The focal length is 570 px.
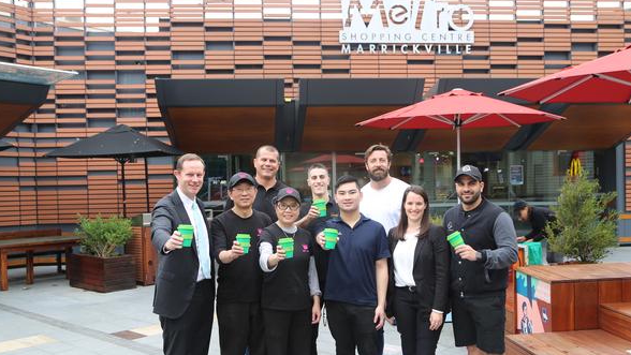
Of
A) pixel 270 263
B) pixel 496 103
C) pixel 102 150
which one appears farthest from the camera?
pixel 102 150

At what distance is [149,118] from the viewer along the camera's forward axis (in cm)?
1202

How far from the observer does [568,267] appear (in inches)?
188

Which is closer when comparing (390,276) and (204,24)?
(390,276)

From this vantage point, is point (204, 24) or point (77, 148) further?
point (204, 24)

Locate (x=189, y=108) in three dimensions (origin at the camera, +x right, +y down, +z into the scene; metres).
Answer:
(-2.26, -1.23, 10.21)

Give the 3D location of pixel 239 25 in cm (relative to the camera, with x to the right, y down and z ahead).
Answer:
(-162, -327, 1222)

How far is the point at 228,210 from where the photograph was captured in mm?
3903

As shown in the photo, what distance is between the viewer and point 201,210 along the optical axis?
3.88 metres

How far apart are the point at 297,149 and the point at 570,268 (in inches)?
298

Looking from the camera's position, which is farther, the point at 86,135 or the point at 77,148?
the point at 86,135

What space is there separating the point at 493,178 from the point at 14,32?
1039cm

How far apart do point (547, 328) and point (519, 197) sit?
353 inches

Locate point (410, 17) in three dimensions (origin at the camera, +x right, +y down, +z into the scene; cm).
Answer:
(204, -343, 1212)

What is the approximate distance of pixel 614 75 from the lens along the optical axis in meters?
4.58

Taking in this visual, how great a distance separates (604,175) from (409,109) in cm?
847

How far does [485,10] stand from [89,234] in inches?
375

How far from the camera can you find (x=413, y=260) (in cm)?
366

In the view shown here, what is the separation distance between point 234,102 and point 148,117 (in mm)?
2814

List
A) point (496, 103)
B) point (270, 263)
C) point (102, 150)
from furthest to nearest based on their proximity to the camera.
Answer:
1. point (102, 150)
2. point (496, 103)
3. point (270, 263)

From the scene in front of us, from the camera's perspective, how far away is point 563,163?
42.0 feet

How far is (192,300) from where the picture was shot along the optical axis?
11.9 feet

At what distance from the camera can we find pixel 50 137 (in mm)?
11827
